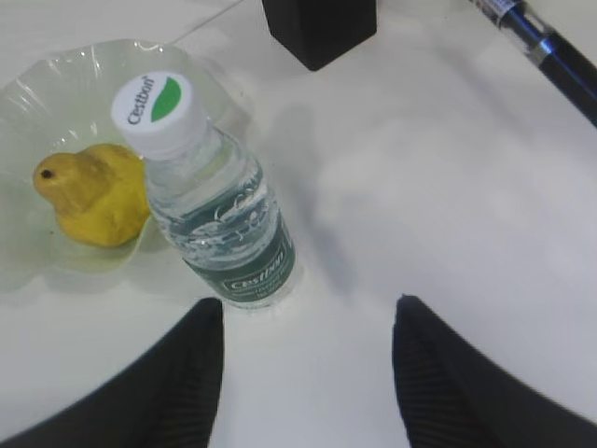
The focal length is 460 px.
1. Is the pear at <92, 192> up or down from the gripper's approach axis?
Down
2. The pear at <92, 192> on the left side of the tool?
Yes
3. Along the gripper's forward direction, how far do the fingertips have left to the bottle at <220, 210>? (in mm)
92 millimeters
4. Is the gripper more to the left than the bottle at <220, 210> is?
No
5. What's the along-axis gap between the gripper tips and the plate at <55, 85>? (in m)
0.301 meters
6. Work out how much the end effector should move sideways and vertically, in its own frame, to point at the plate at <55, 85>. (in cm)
Left: 21.1 centimeters / up: 3.0 centimeters
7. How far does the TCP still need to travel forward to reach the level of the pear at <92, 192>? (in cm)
18.4 centimeters
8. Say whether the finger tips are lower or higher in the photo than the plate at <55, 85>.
Lower
